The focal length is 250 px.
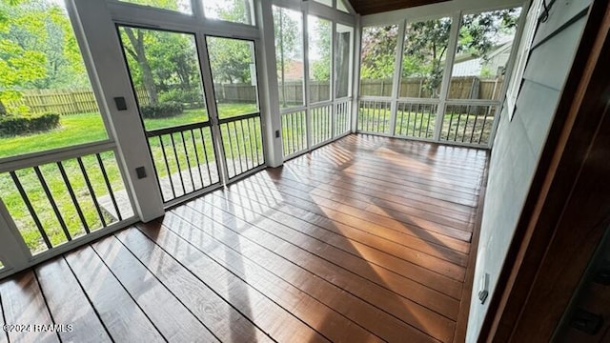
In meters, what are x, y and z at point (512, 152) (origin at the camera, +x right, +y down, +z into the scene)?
(1.15, -0.10, 1.36)

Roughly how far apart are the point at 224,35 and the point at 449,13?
371 centimetres

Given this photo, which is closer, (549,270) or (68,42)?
(549,270)

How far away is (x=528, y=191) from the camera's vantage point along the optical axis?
575 mm

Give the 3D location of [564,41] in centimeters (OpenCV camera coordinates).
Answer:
(89, -45, 84)

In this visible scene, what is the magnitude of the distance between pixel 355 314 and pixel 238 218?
1474mm

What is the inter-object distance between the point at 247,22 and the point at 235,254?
2766mm

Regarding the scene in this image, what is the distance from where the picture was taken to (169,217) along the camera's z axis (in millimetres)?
2570

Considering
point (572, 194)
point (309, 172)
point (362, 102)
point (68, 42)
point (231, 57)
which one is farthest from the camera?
point (362, 102)

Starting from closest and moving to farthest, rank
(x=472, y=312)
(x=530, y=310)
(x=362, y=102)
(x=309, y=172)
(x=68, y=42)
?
(x=530, y=310), (x=472, y=312), (x=68, y=42), (x=309, y=172), (x=362, y=102)

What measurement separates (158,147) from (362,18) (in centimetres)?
453

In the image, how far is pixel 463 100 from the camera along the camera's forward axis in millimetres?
4414

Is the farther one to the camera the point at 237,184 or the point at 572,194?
the point at 237,184

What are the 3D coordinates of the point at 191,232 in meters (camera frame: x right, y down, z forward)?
(-1.08, 0.57, 2.33)

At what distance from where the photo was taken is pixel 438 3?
4.11 meters

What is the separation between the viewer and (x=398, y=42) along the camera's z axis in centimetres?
462

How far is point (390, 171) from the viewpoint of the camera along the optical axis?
358cm

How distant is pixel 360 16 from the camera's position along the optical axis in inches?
193

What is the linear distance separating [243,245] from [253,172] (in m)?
1.65

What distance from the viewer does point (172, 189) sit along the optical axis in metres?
2.83

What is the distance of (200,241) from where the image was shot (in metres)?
2.19

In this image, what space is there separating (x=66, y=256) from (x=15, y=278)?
0.29 m

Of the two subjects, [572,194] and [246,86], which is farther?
[246,86]
